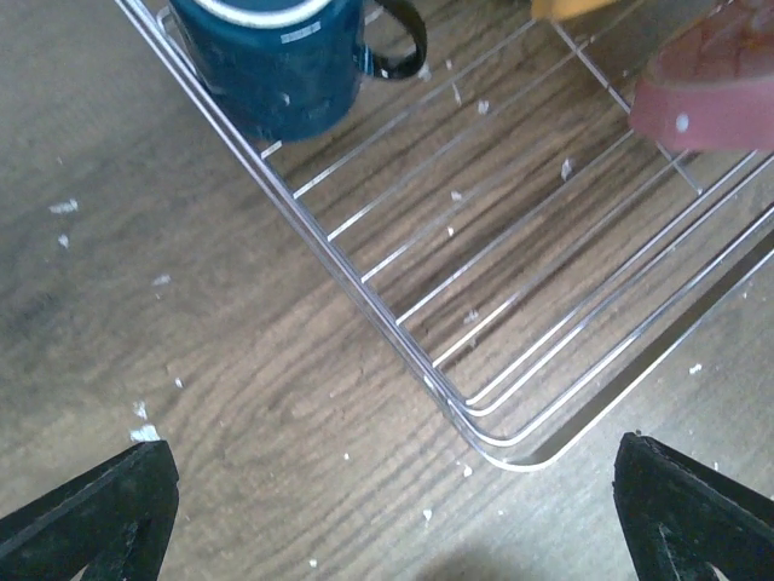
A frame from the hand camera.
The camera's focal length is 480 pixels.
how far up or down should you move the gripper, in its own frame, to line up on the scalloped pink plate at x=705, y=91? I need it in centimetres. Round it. 7 centimetres up.
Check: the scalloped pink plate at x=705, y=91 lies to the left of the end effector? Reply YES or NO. NO.
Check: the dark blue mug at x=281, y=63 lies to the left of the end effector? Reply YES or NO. YES.
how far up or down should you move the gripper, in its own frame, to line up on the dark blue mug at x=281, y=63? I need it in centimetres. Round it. 8 centimetres up.
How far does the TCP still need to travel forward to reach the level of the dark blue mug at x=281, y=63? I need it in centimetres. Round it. 15 centimetres.
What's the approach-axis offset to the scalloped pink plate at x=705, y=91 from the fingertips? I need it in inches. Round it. 6 inches.
